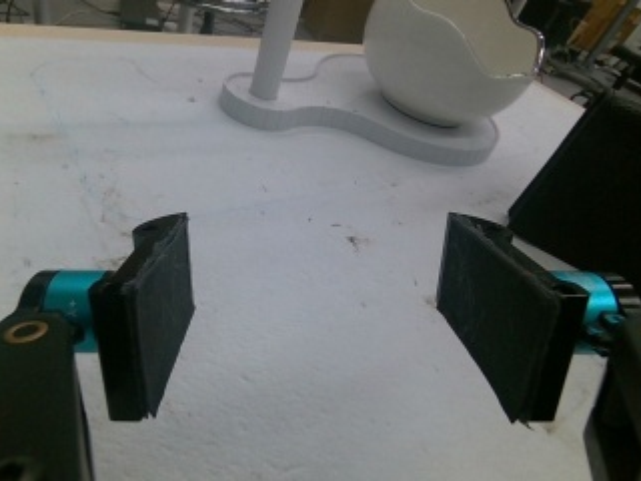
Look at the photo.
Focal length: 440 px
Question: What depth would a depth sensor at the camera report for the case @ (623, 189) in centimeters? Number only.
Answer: 25.9

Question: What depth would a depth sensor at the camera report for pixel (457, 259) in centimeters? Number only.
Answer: 10.1

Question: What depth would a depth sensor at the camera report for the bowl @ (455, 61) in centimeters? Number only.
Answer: 30.1

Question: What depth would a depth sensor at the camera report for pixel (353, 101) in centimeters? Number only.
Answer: 34.4

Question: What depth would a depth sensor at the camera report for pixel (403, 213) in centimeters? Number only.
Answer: 27.5

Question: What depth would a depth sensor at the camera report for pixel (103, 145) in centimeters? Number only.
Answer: 22.9

